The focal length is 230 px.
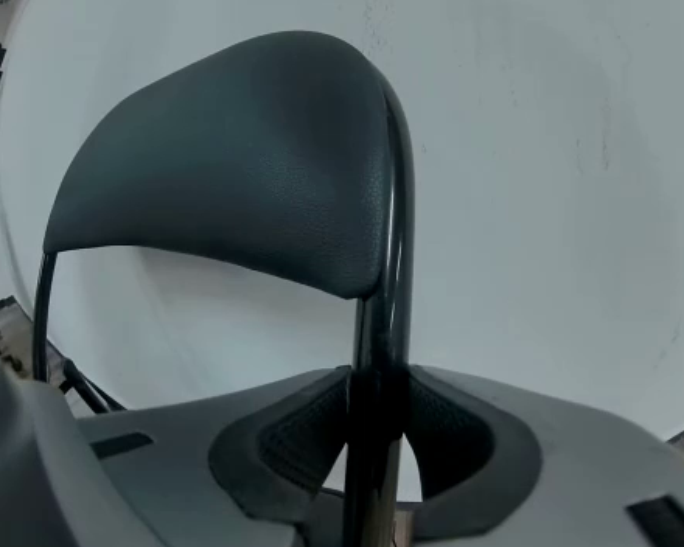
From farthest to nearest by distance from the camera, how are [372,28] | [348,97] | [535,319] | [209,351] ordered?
1. [209,351]
2. [535,319]
3. [372,28]
4. [348,97]

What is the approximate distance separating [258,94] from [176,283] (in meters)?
0.263

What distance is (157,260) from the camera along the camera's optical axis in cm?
26.7

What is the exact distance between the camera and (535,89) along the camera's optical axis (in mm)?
116

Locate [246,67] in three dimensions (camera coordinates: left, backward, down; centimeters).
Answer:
(5.3, -9.2, -10.4)

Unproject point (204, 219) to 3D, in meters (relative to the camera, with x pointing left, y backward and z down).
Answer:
(0.066, -0.103, -0.024)

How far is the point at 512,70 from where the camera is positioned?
11.6 centimetres

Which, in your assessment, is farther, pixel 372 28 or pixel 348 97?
pixel 372 28

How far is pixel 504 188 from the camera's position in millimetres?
152

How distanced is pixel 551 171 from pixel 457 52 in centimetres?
12.5

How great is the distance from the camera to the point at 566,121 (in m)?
0.119

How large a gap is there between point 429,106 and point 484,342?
0.219 metres

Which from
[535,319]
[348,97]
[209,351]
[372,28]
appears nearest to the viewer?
[348,97]

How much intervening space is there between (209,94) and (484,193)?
0.198 meters

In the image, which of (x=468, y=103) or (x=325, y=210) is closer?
(x=325, y=210)

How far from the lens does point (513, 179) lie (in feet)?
0.485

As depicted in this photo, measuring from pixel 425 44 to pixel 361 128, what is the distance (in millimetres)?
131

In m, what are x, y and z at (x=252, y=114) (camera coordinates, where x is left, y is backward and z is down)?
(0.044, -0.093, -0.072)

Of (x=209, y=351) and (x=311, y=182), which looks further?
(x=209, y=351)

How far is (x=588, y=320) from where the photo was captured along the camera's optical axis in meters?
0.177

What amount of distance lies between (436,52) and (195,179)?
18.8 cm

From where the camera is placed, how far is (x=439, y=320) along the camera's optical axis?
0.202m

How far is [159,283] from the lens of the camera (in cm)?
28.0
